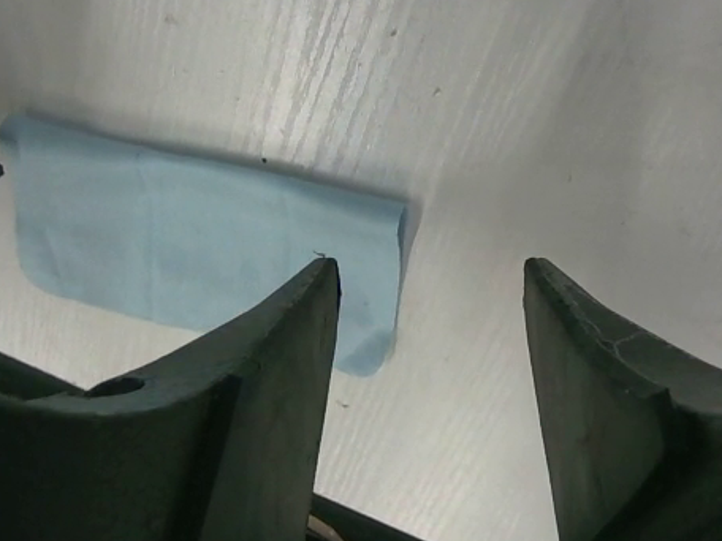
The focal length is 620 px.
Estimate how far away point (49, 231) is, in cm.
21.9
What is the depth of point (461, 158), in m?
0.185
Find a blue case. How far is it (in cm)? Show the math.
Pixel: (203, 236)
Endpoints: (14, 191), (400, 293)
Apparent size = sqrt((400 - 14)**2 + (293 - 191)**2) = 399 px
Actual size ~ 14.2 cm
Distance = focal length * actual size / apparent size = 620 * 14.2 / 399 = 22.1 cm
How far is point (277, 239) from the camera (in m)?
0.204
